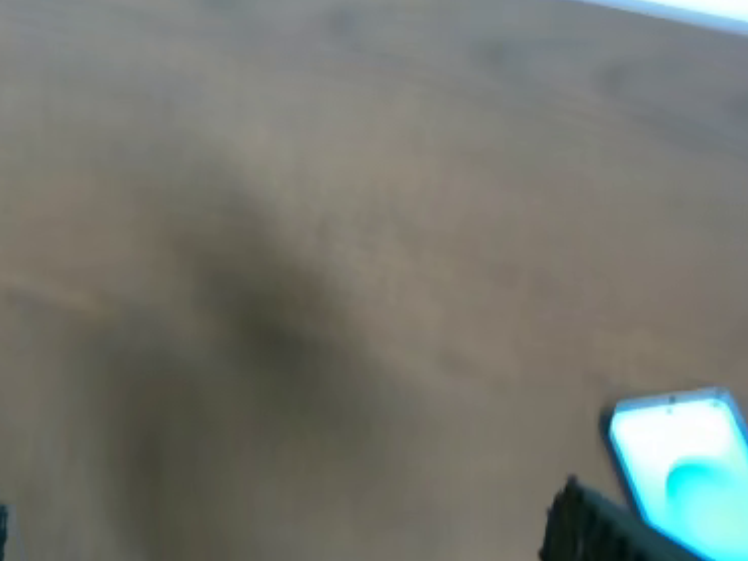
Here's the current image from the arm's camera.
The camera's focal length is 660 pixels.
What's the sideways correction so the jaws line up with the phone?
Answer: For the phone: 203 mm right.
